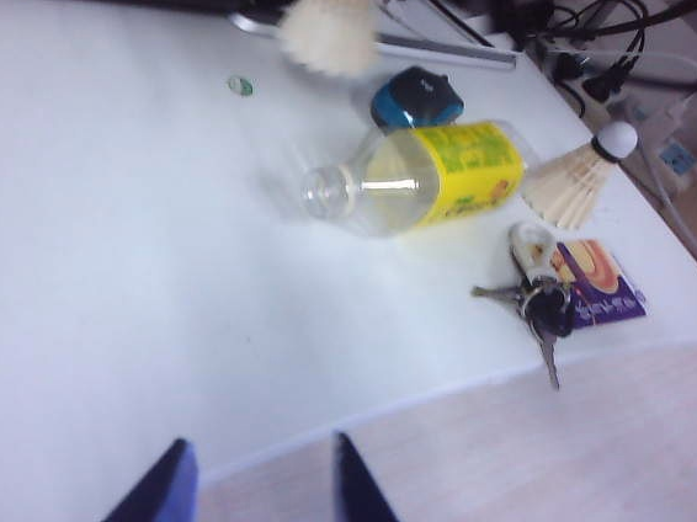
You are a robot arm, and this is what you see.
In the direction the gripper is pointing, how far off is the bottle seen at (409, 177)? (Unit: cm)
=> About 23.5 centimetres, forward only.
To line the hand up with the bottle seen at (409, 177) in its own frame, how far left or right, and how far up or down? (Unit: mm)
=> You'd move 59 millimetres to the right and 53 millimetres down.
